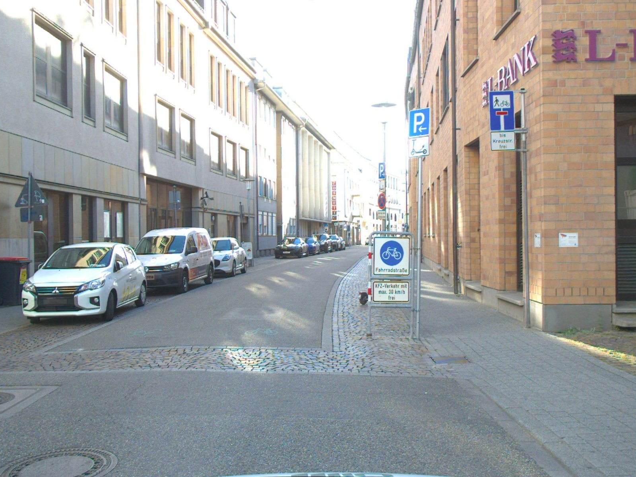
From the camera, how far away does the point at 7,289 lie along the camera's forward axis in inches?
571

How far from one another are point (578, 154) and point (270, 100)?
4157 cm

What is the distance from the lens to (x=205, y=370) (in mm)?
7391

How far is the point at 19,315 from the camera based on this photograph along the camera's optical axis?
13364 millimetres

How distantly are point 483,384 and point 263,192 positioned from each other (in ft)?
133

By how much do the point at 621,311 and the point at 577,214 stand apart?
162 cm

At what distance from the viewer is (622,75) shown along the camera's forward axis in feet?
33.3

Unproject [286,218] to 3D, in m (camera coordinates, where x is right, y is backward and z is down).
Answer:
(-2.77, -55.73, -1.64)

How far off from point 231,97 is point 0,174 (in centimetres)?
2523

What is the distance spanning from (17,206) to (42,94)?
3.35 m

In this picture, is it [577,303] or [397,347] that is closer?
[397,347]

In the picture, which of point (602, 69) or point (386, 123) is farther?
point (386, 123)

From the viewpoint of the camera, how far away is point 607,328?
10.1 meters

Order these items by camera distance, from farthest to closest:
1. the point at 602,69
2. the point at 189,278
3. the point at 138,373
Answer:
the point at 189,278
the point at 602,69
the point at 138,373

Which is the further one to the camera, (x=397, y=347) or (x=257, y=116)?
(x=257, y=116)

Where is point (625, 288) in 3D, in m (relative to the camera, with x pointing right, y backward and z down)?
(5.00, -10.52, 0.77)

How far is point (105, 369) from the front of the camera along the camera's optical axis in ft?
25.0

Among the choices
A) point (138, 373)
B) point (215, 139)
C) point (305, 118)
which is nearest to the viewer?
point (138, 373)

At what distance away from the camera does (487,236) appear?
13923 mm

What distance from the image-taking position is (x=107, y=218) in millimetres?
21860

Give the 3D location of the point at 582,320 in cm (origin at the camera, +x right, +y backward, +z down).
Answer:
(416, -1019, 123)

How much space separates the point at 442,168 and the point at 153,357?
16.0 m

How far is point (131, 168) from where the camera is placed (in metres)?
24.0
